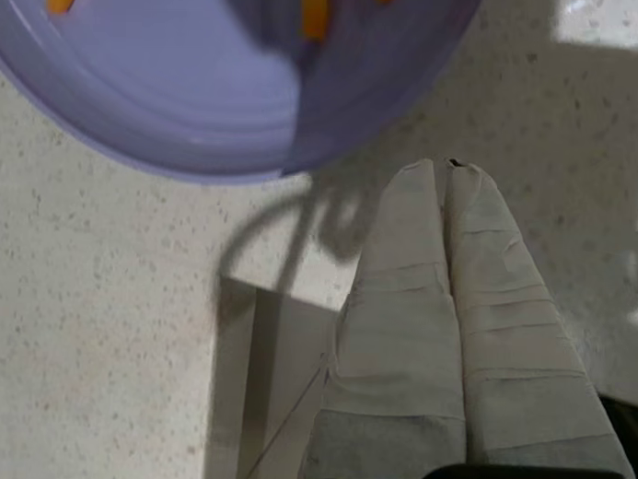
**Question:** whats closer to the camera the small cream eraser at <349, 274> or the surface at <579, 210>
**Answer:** Not in the image

**Question:** Which is closer to where the photo was taken from, the surface at <270, 259> or the tabletop at <21, 342>?
**Answer:** surface at <270, 259>

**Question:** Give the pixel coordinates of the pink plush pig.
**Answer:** Pink plush pig not found

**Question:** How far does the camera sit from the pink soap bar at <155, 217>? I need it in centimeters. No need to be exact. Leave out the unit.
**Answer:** Not in this picture

